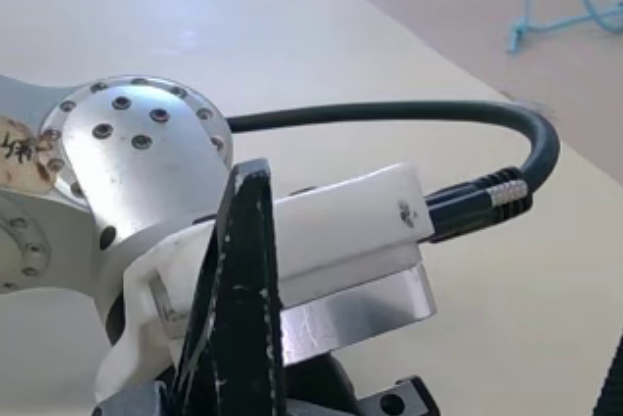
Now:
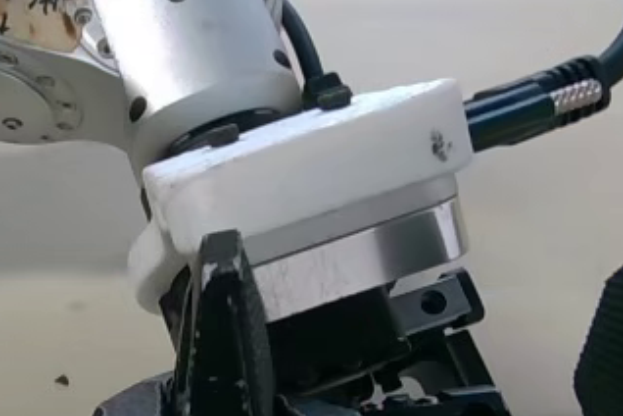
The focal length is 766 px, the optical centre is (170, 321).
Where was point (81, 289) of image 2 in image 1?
out of view
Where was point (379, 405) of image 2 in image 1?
out of view
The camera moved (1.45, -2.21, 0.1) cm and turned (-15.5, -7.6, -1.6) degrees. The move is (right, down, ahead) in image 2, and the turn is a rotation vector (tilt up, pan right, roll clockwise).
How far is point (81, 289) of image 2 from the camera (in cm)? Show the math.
In image 1: out of view, so can't triangulate
Estimated depth ≈ 24.0 cm
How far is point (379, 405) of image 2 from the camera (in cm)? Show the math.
In image 1: out of view, so can't triangulate
Estimated depth ≈ 14.0 cm
